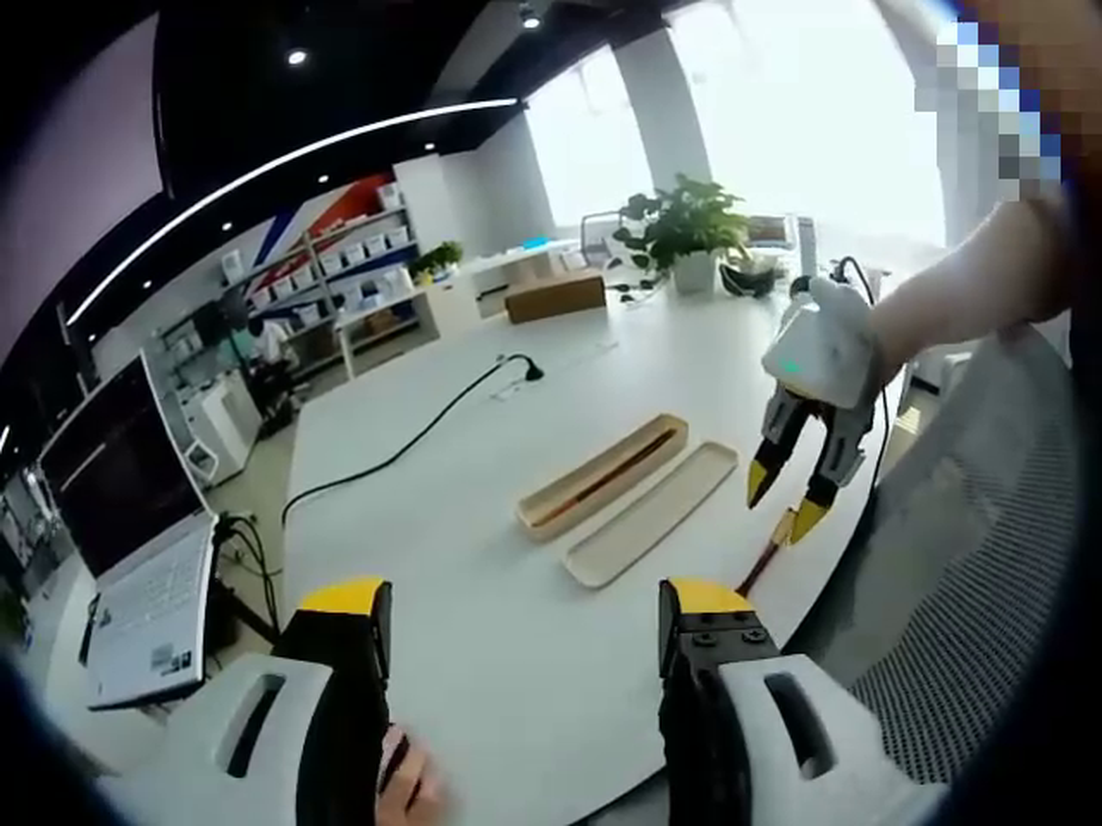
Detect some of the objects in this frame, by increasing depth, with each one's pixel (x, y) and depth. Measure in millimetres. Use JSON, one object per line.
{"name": "brown wooden stick", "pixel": [780, 534], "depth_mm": 281}
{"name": "open wooden box", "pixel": [555, 510], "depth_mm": 394}
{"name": "green potted plant", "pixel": [682, 231], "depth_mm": 883}
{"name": "brown cardboard box", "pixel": [582, 289], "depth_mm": 1015}
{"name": "gray mesh chair", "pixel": [596, 231], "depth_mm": 2912}
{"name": "green potted plant", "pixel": [446, 255], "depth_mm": 3129}

